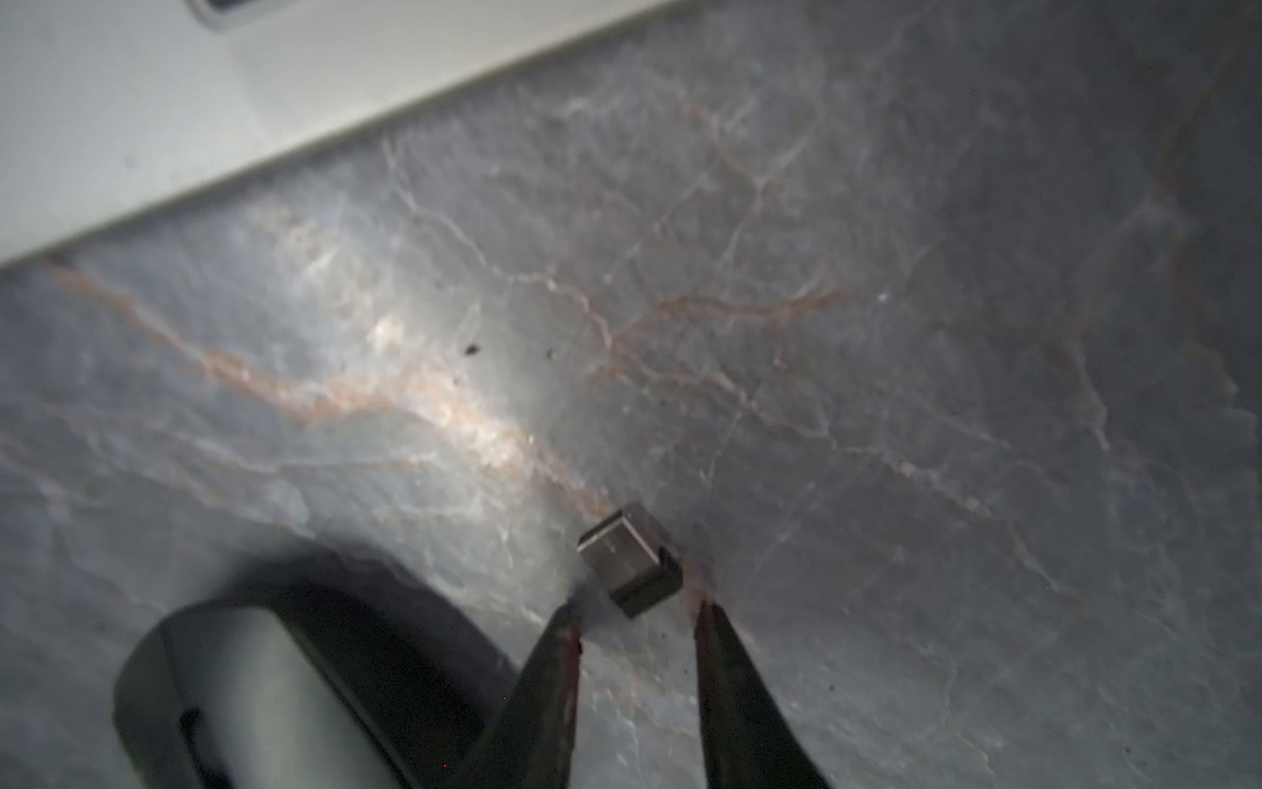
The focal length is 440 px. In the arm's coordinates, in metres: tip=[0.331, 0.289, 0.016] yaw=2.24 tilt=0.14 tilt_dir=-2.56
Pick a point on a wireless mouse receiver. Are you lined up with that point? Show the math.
Wireless mouse receiver: at (631, 560)
Where the gripper would land: (637, 620)
Error right in the image ≈ -0.001 m
Error up in the image ≈ 0.018 m
Image right, in the arm's axes = (cos(yaw), sin(yaw)) = (cos(2.24), sin(2.24)) = (-0.620, 0.784)
Image up, in the arm's axes = (-sin(yaw), cos(yaw)) = (-0.784, -0.620)
Move = error right · image right + error up · image up = -0.001 · (-0.620, 0.784) + 0.018 · (-0.784, -0.620) = (-0.013, -0.012) m
New position = tip + move = (0.331, 0.289) + (-0.013, -0.012) = (0.318, 0.277) m
Distance to move = √((-0.013)² + (-0.012)²) = 0.018 m
Lined up (within 0.02 m)? 0.018 < 0.02, so yes
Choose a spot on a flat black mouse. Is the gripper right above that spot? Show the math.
Flat black mouse: at (225, 697)
Where the gripper would land: (637, 620)
Error right in the image ≈ -0.077 m
Error up in the image ≈ 0.000 m
Image right, in the arm's axes = (cos(yaw), sin(yaw)) = (cos(2.24), sin(2.24)) = (-0.620, 0.784)
Image up, in the arm's axes = (-sin(yaw), cos(yaw)) = (-0.784, -0.620)
Move = error right · image right + error up · image up = -0.077 · (-0.620, 0.784) + 0.000 · (-0.784, -0.620) = (0.048, -0.060) m
New position = tip + move = (0.331, 0.289) + (0.048, -0.060) = (0.379, 0.229) m
Distance to move = √(0.048² + (-0.060)²) = 0.077 m
Lined up (within 0.02 m)? 0.077 ≥ 0.02, so no
